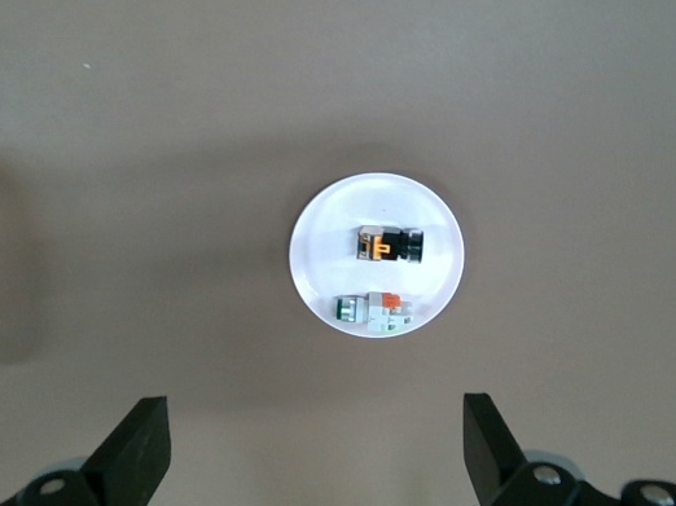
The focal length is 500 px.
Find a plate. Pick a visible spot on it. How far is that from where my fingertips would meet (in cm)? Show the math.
Where the fingertips would meet: pixel (315, 404), depth: about 16.4 cm
Plate: pixel (326, 271), depth: about 55.3 cm
Forward = object depth - fingertip depth = 55.3 - 16.4 = 38.9 cm
Right of the fingertips: about -1.3 cm
Down from the fingertips: about -0.6 cm
Distance = sqrt(forward^2 + right^2 + down^2) = sqrt(38.9^2 + (-1.3)^2 + (-0.6)^2) = 38.9 cm
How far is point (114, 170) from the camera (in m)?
0.532
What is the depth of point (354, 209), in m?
0.535
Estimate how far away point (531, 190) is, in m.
0.529
